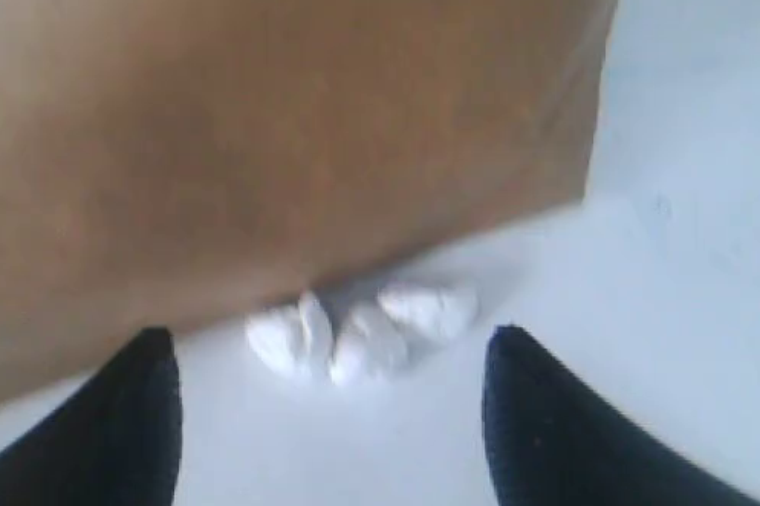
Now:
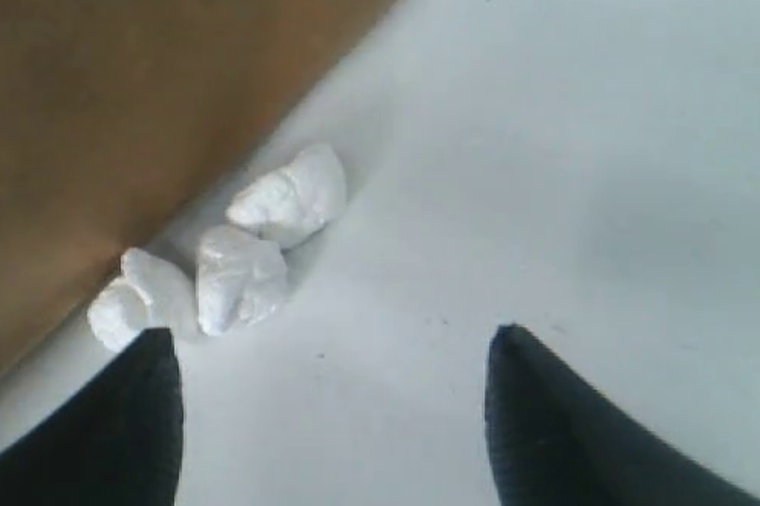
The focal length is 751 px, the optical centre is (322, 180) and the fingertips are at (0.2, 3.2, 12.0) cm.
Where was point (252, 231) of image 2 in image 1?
[393, 322]
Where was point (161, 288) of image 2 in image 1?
[319, 333]
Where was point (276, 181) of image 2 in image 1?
[432, 296]
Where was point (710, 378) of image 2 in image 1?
out of view
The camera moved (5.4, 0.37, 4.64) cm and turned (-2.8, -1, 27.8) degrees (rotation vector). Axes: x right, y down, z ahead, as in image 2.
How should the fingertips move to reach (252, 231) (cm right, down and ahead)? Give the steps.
In image 1: (393, 322)
Lens distortion: small
With the camera's turn undone = (393, 322) rotated by (2.8, 1, -27.8) degrees = (454, 234)
Parallax in x = 454 − 252 = 202 px
Pixels from centre = 454 − 322 = 132 px
Depth = (focal length × move right − pixels from centre × move ahead) / parallax = (751 × 5.4 − 132 × 4.64) / 202 = (4055.4 − 612.48) / 202 = 3442.92 / 202 = 17.0 cm
Right of the camera = (x − centre x) × depth / focal length = (252 − 322) × 17.0 / 751 = -1.6 cm
Down from the camera = (y − centre y) × depth / focal length = (231 − 180) × 17.0 / 751 = 1.2 cm
From the fingertips = (right, down, depth) − fingertips = (-1.6, 1.2, 17.0) − (0.2, 3.2, 12.0) = (-1.8, -2.0, 5.0) cm
Between the fingers? no
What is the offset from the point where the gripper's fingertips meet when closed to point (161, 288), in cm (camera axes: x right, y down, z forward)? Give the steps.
In image 1: (319, 333)
Lens distortion: small
With the camera's turn undone = (319, 333) rotated by (2.8, 1, -27.8) degrees = (394, 277)
Parallax in x = 394 − 161 = 233 px
Pixels from centre = 394 − 322 = 72 px
Depth = (focal length × move right − pixels from centre × move ahead) / parallax = (751 × 5.4 − 72 × 4.64) / 233 = (4055.4 − 334.08) / 233 = 3721.32 / 233 = 16.0 cm
Right of the camera = (x − centre x) × depth / focal length = (161 − 322) × 16.0 / 751 = -3.4 cm
Down from the camera = (y − centre y) × depth / focal length = (288 − 180) × 16.0 / 751 = 2.3 cm
From the fingertips = (right, down, depth) − fingertips = (-3.4, 2.3, 16.0) − (0.2, 3.2, 12.0) = (-3.6, -0.9, 4.0) cm
Between the fingers? no
